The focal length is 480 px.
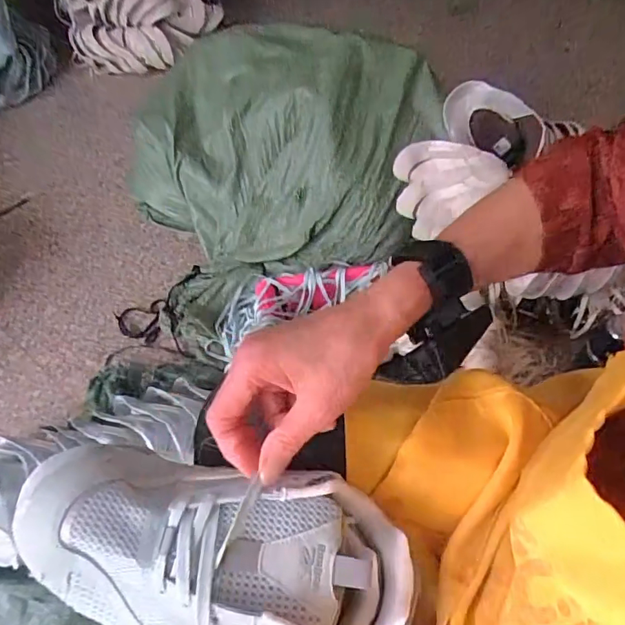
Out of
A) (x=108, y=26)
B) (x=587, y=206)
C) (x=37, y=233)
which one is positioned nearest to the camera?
(x=587, y=206)

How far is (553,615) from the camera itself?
0.243 metres

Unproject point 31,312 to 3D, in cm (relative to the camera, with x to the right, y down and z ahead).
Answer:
(-59.3, -0.1, 101.9)

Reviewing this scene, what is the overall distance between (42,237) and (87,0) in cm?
92.6

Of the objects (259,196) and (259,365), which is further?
(259,196)

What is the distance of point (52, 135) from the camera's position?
1385 mm

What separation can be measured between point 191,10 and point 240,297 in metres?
0.905

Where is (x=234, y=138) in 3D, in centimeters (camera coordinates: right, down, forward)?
(-15.7, -35.1, 97.3)

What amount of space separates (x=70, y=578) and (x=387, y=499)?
0.704ft

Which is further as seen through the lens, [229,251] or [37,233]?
[37,233]

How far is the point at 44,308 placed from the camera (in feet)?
3.367

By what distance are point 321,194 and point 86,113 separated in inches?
36.57

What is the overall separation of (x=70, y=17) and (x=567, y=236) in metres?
1.864

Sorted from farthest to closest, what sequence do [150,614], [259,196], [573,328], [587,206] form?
[259,196] > [573,328] > [587,206] > [150,614]

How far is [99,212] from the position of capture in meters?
1.206

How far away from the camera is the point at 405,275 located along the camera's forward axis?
0.314m

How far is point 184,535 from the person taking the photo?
28.6 centimetres

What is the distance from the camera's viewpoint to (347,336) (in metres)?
0.297

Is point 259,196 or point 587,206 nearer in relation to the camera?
point 587,206

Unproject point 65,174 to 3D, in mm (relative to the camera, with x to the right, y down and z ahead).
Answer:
(-660, -368, 1287)

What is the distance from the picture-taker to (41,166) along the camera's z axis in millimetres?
1305

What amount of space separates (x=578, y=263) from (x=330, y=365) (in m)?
0.224

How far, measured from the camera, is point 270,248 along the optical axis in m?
0.993
